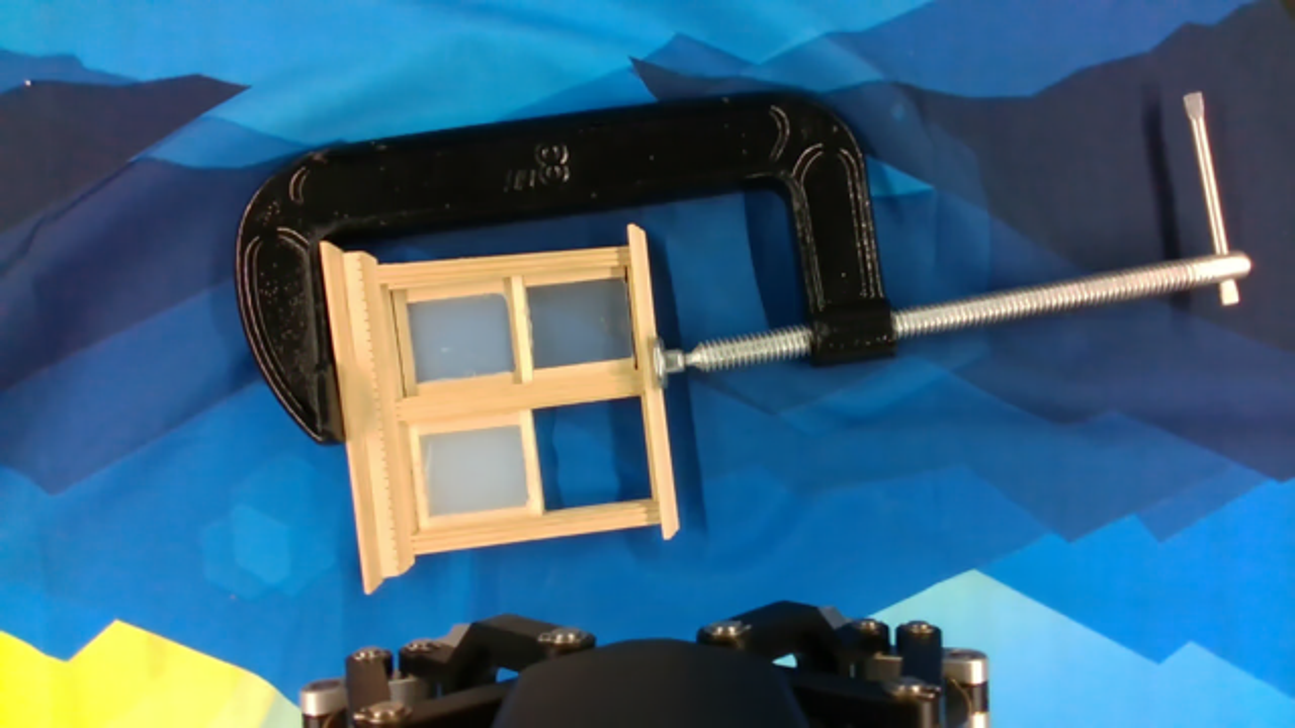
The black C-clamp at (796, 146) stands 33 millimetres high.
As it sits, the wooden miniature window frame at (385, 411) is 24 millimetres tall.
